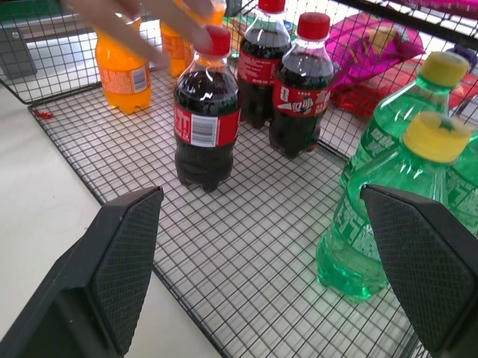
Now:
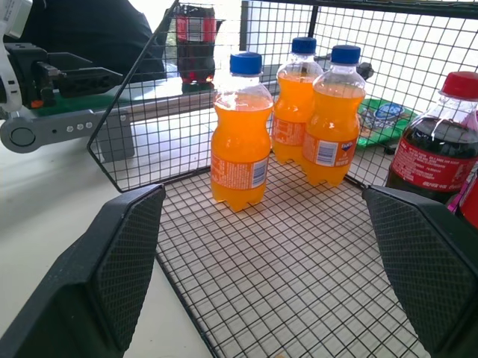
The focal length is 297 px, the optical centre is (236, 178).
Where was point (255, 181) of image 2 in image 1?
[136, 87]
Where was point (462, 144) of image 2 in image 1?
[273, 48]
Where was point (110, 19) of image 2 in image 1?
out of view
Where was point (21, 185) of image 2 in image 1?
out of view
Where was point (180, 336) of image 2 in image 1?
[71, 191]
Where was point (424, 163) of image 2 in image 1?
[250, 64]
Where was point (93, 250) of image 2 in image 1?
on the gripper
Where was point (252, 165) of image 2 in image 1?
[129, 73]
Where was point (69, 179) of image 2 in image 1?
out of view
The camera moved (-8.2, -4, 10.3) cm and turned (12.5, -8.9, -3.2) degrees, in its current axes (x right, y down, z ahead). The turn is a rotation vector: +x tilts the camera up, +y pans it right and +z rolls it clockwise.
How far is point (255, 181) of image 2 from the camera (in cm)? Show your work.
Same point in image 1: (136, 87)
Lens distortion: small
Without the rotation = (136, 87) rotated by (-12.5, 8.9, 3.2) degrees = (191, 153)
Disparity in x = 191 - 255 = -64 px
Pixels from centre = 191 - 236 = -45 px
Depth = (focal length * move right - pixels from centre * move ahead) / disparity = (297 * (-8.2) - (-45) * 10.3) / (-64) = (-2435.4 - (-463.5)) / (-64) = -1971.9 / (-64) = 30.8 cm
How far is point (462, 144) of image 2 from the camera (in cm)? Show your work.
Same point in image 1: (273, 48)
Lens distortion: small
Without the rotation = (273, 48) rotated by (-12.5, 8.9, 3.2) degrees = (322, 120)
Disparity in x = 322 - 462 = -140 px
Pixels from centre = 322 - 236 = 86 px
Depth = (focal length * move right - pixels from centre * move ahead) / disparity = (297 * (-8.2) - 86 * 10.3) / (-140) = (-2435.4 - 885.8) / (-140) = -3321.2 / (-140) = 23.7 cm
